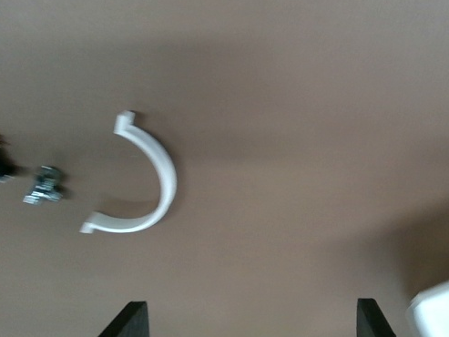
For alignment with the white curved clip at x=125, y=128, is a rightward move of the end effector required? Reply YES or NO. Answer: NO
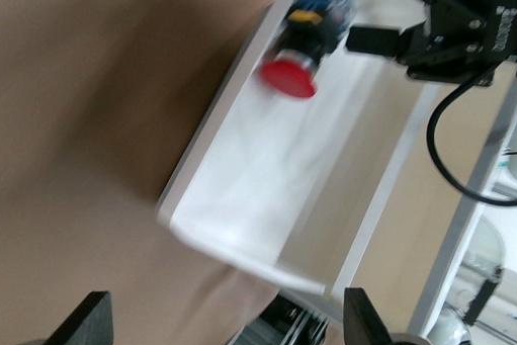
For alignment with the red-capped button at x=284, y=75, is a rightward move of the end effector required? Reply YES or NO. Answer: YES
